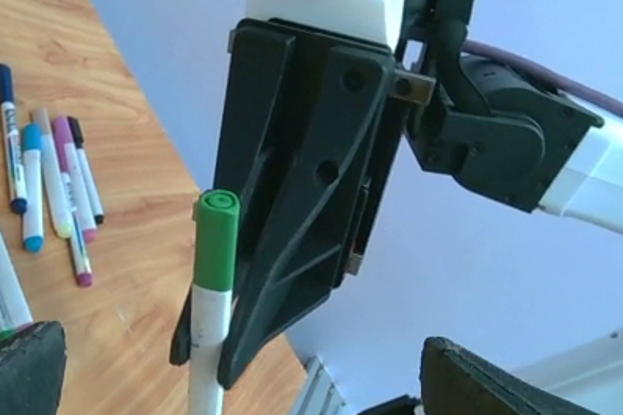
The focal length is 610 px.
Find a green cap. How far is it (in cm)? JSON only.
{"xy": [218, 209], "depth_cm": 17.3}
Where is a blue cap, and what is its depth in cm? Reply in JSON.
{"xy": [33, 133], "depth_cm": 46.8}
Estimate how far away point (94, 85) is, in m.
0.63
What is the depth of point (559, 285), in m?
0.72
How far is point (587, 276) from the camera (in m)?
0.71
